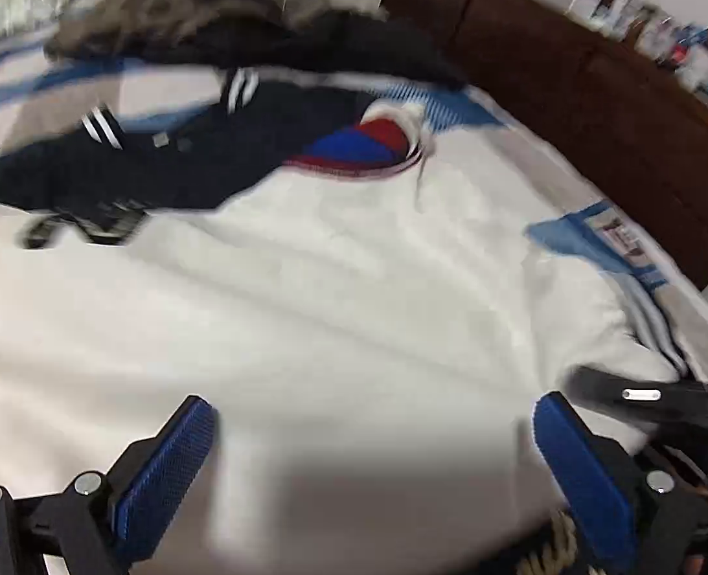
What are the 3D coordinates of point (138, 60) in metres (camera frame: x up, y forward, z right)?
(0.374, 0.510, -0.359)

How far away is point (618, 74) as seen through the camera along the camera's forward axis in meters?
0.608

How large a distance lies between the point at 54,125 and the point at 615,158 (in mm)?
992

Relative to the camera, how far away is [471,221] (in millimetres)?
225

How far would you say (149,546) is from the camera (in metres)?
0.064

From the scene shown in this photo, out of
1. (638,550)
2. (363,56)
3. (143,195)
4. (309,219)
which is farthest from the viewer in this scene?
(363,56)

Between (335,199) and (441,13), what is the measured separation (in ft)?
3.479

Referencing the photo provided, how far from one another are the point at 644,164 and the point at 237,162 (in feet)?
2.602

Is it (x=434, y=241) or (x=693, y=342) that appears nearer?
(x=434, y=241)

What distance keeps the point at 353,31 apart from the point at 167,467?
24.39 inches

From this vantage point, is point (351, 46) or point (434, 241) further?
point (351, 46)

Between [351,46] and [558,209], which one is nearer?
[558,209]

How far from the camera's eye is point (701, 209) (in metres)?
0.555

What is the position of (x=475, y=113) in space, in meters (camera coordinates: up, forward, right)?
(0.265, 0.546, 0.181)

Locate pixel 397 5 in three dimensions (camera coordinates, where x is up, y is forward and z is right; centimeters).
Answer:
(91.9, 105.6, 12.9)

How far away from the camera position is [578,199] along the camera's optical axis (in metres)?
0.450

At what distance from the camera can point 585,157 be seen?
75.6cm

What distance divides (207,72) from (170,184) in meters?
0.330

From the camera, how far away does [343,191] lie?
0.223m

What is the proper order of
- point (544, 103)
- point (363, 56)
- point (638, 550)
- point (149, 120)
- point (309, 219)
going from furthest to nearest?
point (544, 103) > point (363, 56) > point (149, 120) > point (309, 219) > point (638, 550)

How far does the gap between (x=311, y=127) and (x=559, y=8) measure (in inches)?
33.05

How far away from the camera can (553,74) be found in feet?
2.429

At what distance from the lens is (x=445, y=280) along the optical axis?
19.9cm
